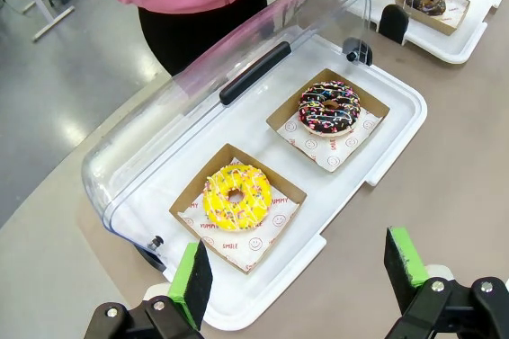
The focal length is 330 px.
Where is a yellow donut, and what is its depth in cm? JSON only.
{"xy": [232, 216], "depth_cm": 40.9}
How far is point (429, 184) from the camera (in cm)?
44.8
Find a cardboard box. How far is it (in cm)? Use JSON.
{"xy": [228, 153], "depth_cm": 46.2}
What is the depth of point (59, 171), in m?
1.545
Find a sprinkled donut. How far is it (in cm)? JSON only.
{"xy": [328, 110], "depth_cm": 47.2}
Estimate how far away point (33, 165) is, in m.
1.590
